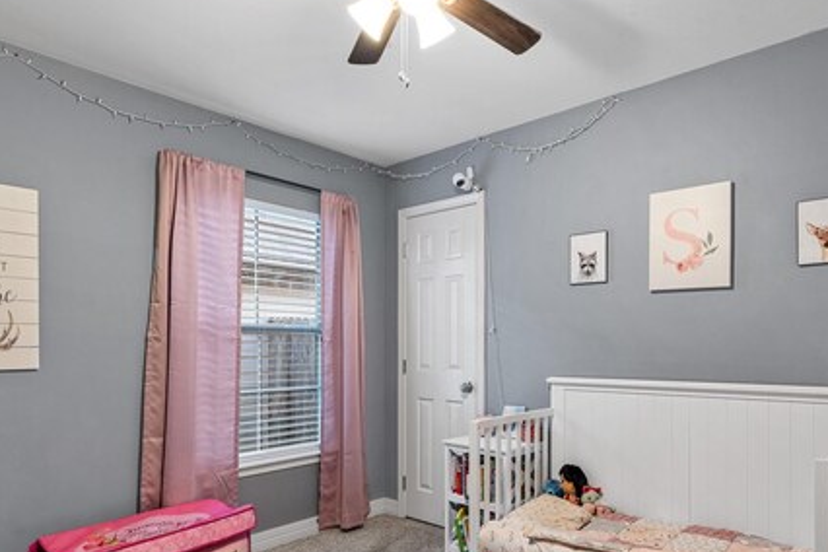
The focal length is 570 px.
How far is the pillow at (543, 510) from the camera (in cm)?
252.9
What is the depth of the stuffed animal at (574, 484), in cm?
284.0
